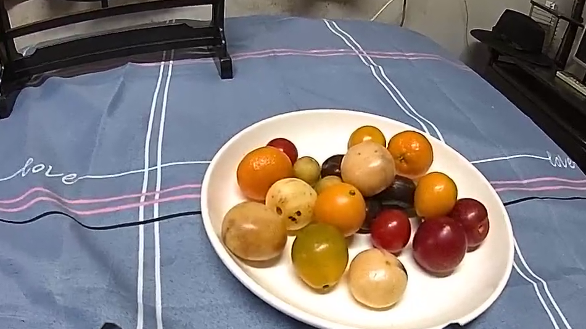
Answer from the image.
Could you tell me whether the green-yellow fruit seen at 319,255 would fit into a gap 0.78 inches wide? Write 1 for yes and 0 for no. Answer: 0
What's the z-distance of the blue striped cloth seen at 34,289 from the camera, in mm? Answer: Roughly 235 millimeters.
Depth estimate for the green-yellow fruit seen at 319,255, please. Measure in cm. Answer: Roughly 24.1 centimeters.
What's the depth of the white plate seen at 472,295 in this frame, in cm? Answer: Roughly 24.4 centimeters.
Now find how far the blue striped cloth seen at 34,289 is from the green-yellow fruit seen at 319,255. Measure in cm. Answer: Roughly 20.9 centimeters.
